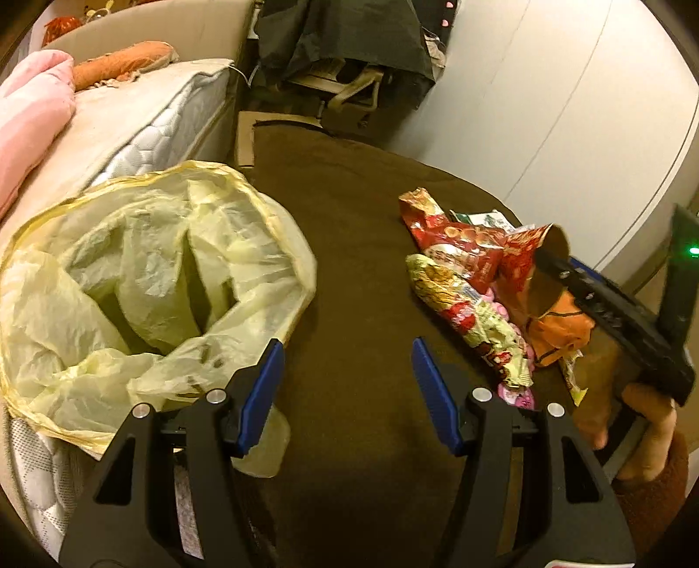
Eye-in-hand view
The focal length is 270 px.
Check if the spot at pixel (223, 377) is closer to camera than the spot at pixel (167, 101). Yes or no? Yes.
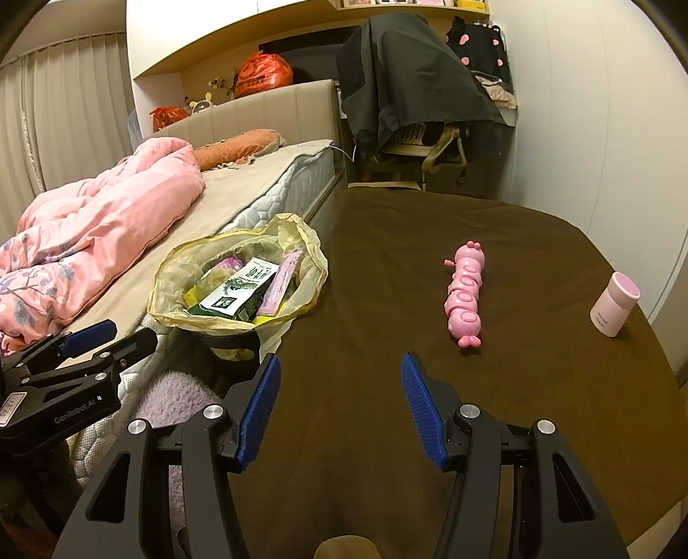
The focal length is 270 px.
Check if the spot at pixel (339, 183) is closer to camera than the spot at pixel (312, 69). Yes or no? Yes.
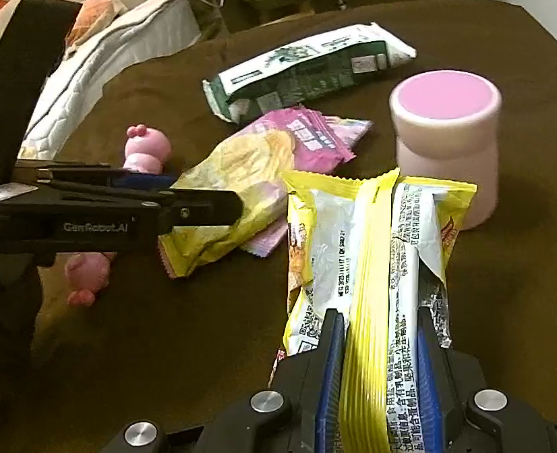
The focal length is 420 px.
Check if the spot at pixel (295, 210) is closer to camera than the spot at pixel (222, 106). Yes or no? Yes.
